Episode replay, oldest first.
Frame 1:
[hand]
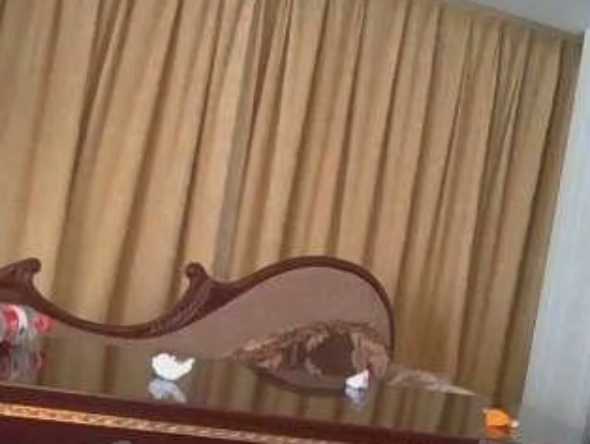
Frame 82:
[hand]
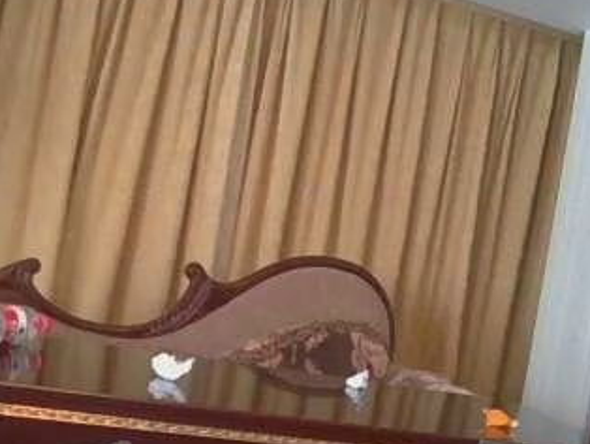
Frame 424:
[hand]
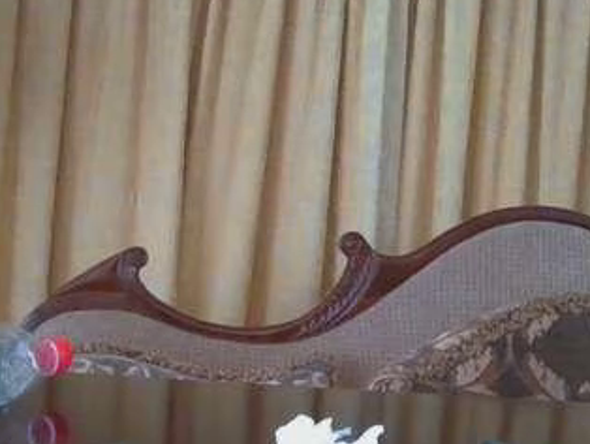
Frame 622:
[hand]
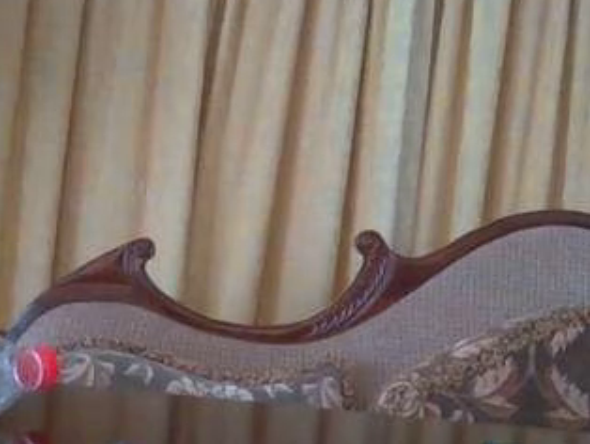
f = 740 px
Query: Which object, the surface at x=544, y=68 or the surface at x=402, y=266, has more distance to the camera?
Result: The surface at x=544, y=68.
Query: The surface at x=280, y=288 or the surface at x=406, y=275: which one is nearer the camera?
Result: The surface at x=406, y=275.
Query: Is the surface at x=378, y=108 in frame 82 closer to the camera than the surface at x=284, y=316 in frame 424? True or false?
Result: False.
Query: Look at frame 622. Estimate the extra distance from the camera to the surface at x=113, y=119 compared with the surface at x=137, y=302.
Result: 0.56 metres.
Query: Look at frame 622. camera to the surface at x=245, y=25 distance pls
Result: 2.36 metres.
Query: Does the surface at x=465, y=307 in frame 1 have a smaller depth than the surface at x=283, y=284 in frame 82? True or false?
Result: False.
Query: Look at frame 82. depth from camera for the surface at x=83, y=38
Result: 3.00 metres.
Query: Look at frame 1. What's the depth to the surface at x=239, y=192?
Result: 3.25 metres.
